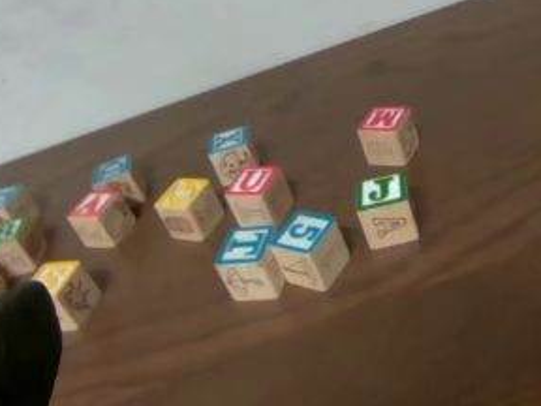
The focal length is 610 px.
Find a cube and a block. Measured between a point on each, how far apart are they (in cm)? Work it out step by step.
Cube: at (247, 265), depth ≈ 33.5 cm
Block: at (310, 249), depth ≈ 32.7 cm
Gap across the image ≈ 3.7 cm
Depth gap = 33.5 - 32.7 = 0.8 cm
Straight-line distance = sqrt(gap across the image^2 + depth gap^2) = sqrt(3.7^2 + 0.8^2) = 3.8 cm
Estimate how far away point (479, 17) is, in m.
0.59
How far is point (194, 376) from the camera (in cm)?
31.5
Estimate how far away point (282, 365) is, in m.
0.31
